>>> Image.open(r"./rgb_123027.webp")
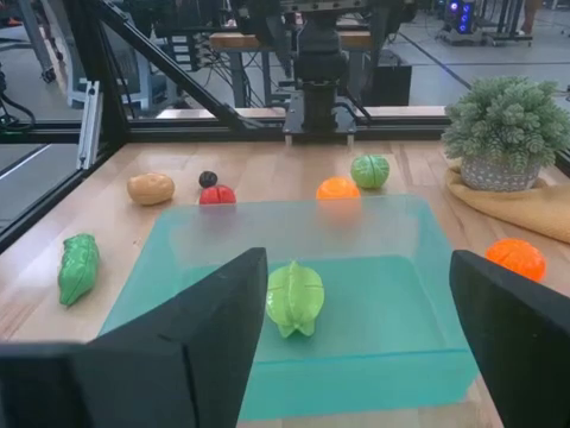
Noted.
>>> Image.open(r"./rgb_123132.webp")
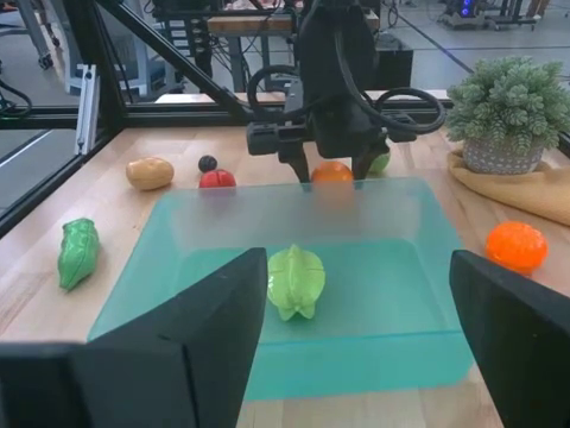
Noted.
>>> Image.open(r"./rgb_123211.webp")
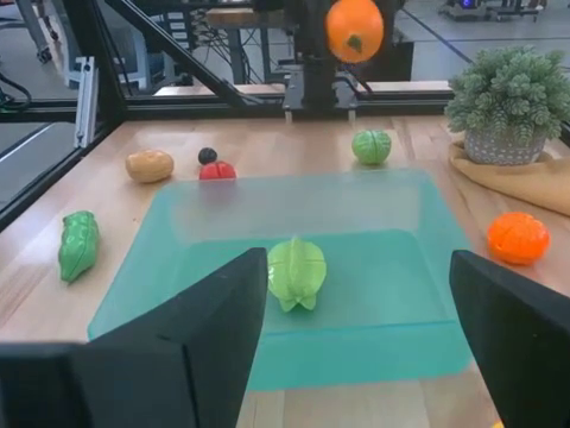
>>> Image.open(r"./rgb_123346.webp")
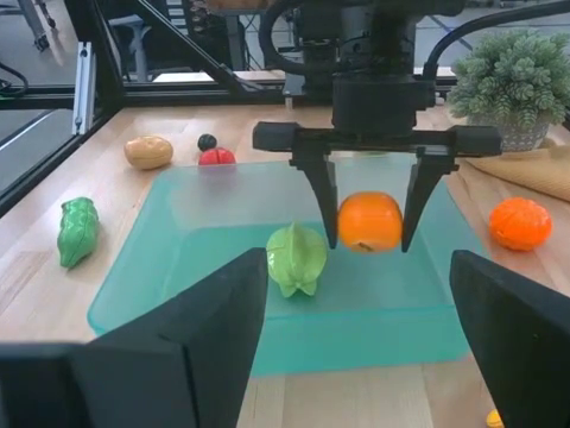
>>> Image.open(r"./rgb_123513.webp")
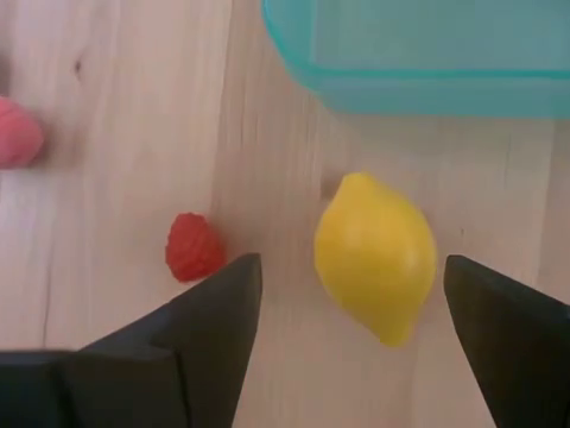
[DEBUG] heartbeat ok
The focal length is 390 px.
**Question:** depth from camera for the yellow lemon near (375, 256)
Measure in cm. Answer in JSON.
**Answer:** {"value_cm": 12.1}

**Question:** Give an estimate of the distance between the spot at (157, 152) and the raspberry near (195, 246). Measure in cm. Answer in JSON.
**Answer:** {"value_cm": 4.8}

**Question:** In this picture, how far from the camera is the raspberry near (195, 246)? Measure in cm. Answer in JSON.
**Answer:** {"value_cm": 15.3}

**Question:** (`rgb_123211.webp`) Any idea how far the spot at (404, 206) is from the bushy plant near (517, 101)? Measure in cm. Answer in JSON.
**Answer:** {"value_cm": 16.7}

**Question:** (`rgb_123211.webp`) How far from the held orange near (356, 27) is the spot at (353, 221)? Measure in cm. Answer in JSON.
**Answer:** {"value_cm": 18.1}

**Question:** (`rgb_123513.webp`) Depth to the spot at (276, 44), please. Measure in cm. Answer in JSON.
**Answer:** {"value_cm": 16.4}

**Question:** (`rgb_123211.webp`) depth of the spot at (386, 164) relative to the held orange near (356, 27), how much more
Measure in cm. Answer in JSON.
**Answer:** {"value_cm": 18.2}

